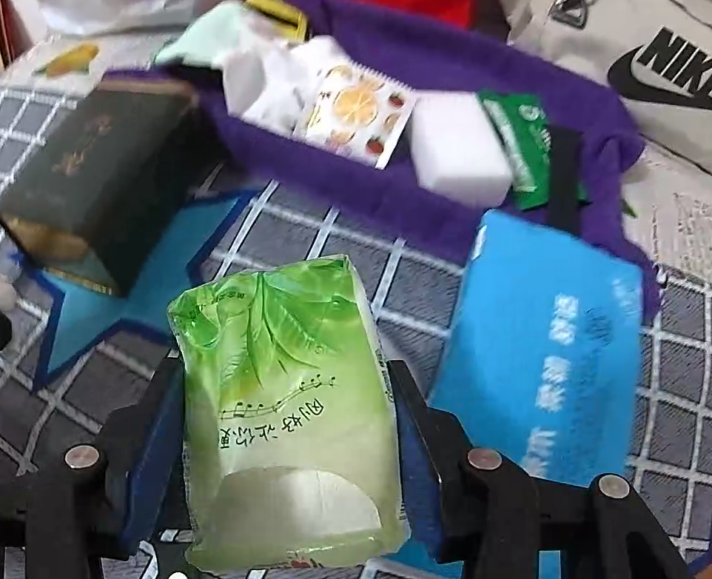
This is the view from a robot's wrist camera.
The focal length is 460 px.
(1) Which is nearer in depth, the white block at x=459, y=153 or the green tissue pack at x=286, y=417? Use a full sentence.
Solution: In the comparison between the white block at x=459, y=153 and the green tissue pack at x=286, y=417, the closer to the camera is the green tissue pack.
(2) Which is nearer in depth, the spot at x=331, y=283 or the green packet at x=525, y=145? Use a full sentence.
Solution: In the comparison between the spot at x=331, y=283 and the green packet at x=525, y=145, the closer to the camera is the spot at x=331, y=283.
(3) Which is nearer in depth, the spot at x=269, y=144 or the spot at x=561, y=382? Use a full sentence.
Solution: In the comparison between the spot at x=269, y=144 and the spot at x=561, y=382, the closer to the camera is the spot at x=561, y=382.
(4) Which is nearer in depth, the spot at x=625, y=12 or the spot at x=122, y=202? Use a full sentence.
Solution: In the comparison between the spot at x=625, y=12 and the spot at x=122, y=202, the closer to the camera is the spot at x=122, y=202.
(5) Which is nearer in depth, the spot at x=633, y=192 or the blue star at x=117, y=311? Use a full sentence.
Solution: In the comparison between the spot at x=633, y=192 and the blue star at x=117, y=311, the closer to the camera is the blue star at x=117, y=311.
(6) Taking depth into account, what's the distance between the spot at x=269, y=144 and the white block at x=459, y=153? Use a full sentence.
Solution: The white block at x=459, y=153 lies at a distance from the spot at x=269, y=144 of about 11.2 cm.
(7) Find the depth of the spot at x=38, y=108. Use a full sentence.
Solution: Seen from the camera, the spot at x=38, y=108 lies at a depth of 29.4 cm.
